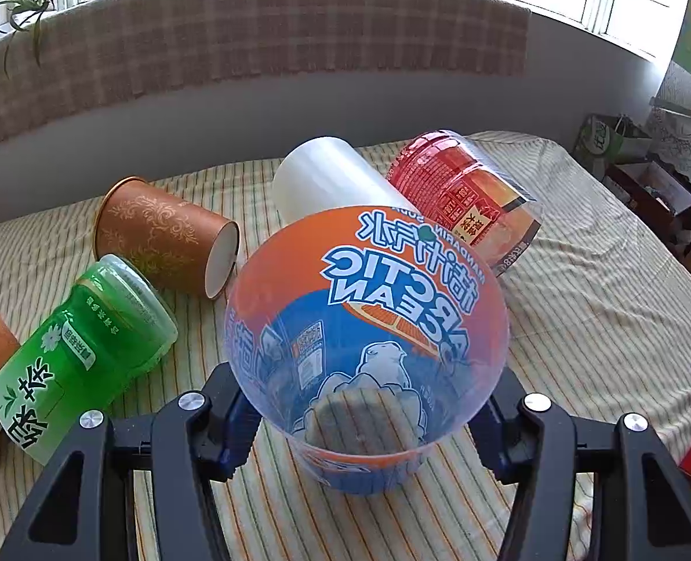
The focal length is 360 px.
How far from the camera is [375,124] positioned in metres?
0.467

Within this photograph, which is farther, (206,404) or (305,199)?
(305,199)

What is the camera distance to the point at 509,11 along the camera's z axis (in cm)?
38.6

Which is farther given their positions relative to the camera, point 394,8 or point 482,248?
point 394,8

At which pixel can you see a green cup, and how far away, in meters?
(87, 350), 0.135 meters

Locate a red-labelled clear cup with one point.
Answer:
(469, 199)

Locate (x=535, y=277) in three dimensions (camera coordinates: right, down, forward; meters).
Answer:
(0.152, 0.001, 0.259)

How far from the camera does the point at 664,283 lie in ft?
0.844

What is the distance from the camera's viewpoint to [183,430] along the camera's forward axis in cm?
6.8

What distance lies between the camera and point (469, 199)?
204 millimetres

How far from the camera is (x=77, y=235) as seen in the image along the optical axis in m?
0.254

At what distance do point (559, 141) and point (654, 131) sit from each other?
48.1 cm

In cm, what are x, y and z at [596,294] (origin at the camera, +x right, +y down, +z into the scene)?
(21.0, 1.7, 24.8)

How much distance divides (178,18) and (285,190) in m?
0.266

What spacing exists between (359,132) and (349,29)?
0.148 metres

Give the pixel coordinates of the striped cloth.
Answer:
(591, 315)

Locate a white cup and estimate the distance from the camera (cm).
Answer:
(324, 188), 20.9 cm

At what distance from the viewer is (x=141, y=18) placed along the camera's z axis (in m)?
0.260

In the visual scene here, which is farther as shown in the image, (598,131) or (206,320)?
(598,131)

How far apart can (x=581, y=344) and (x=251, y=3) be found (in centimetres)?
45.5

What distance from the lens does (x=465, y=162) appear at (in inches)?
8.51
